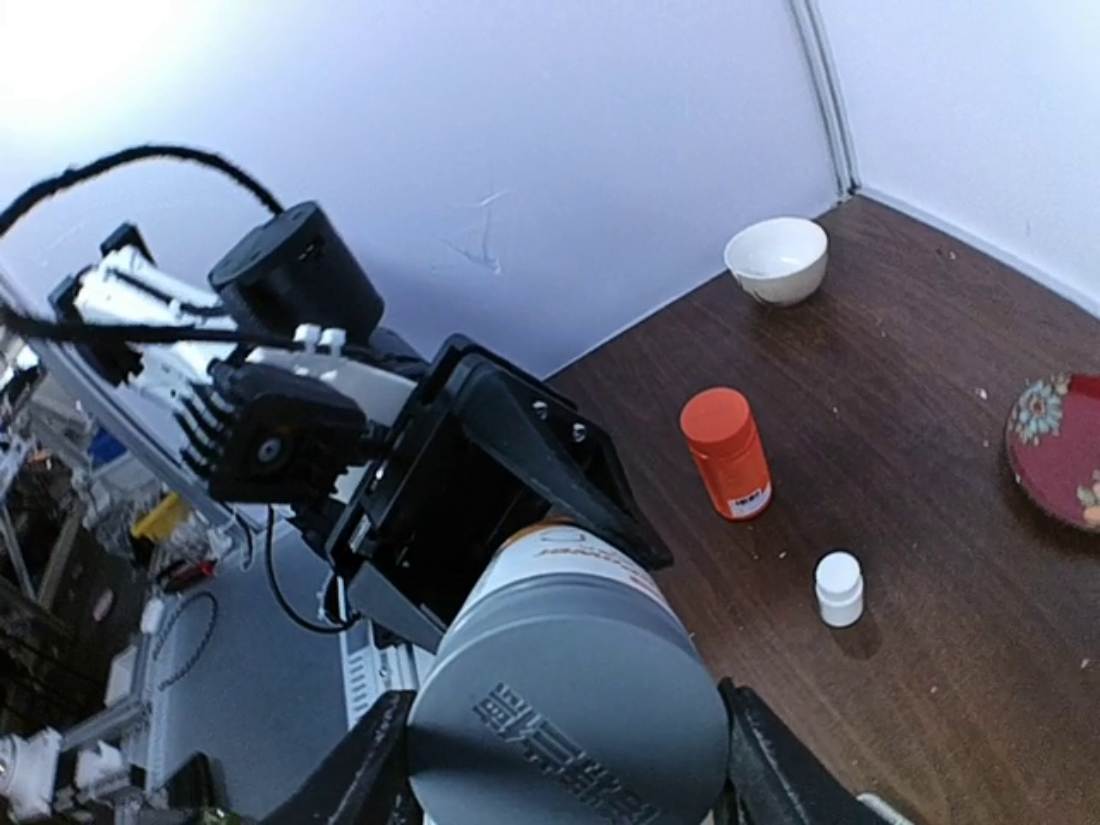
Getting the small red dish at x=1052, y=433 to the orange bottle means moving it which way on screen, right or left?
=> left
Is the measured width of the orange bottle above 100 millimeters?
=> nope
